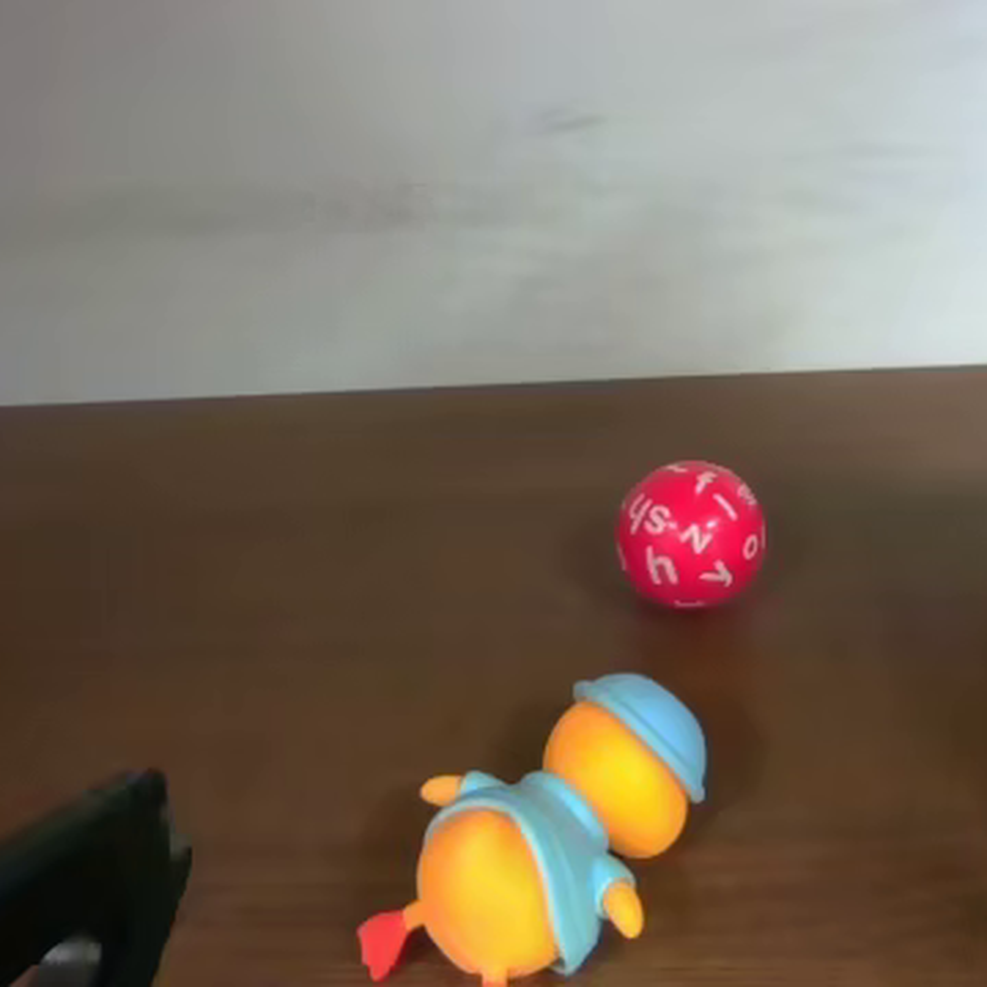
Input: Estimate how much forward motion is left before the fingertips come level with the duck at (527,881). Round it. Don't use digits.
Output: ten centimetres
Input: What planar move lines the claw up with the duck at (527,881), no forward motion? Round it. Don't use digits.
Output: two centimetres left, thirteen centimetres down
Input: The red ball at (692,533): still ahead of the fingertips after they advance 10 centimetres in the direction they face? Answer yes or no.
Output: yes
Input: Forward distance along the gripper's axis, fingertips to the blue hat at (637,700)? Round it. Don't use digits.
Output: sixteen centimetres
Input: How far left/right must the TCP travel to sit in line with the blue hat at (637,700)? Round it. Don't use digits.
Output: one centimetre right
